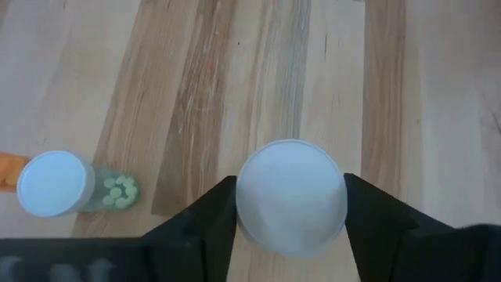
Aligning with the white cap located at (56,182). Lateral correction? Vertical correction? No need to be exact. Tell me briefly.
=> 9 cm left and 1 cm up, roughly.
